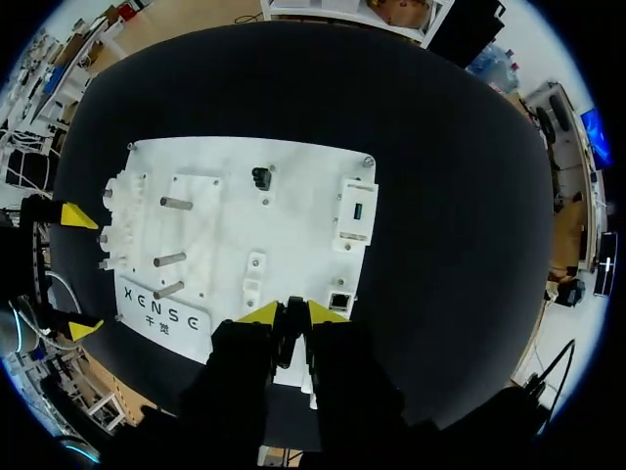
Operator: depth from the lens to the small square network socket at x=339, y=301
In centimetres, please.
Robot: Around 16.3 centimetres.
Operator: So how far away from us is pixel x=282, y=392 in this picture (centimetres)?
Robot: Roughly 18.8 centimetres from the viewpoint.
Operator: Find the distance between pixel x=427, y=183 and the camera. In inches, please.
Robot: The depth is 7.1 inches.
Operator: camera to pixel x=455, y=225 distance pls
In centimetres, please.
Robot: I'd say 17.8 centimetres.
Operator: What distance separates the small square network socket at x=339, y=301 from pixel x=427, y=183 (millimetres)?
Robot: Roughly 144 millimetres.
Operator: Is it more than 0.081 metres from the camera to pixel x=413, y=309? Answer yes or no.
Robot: Yes.
